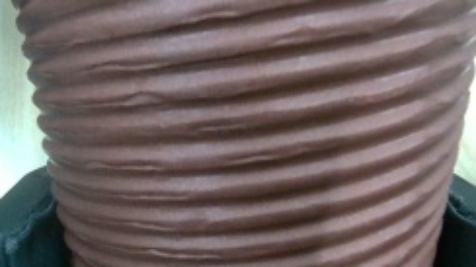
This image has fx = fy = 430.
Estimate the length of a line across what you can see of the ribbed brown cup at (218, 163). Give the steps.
Actual span ≈ 6.0 cm
Opposite edges: (51, 163), (453, 163)
Span in the image = 453 − 51 = 402 px
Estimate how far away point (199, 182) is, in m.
0.05
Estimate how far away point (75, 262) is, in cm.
7.3
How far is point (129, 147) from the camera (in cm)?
5.4
